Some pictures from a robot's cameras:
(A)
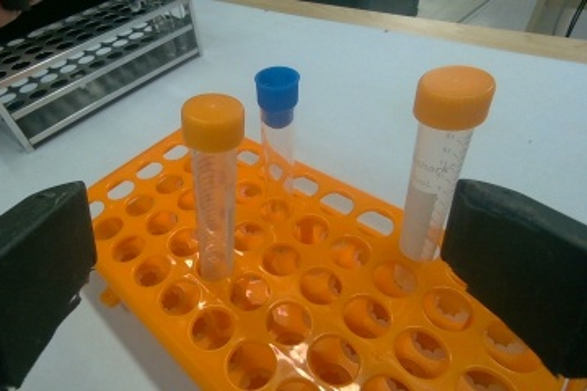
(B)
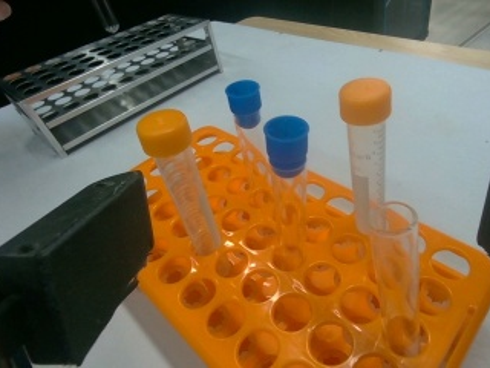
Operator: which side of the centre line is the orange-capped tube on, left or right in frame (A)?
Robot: right
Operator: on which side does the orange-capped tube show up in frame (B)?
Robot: left
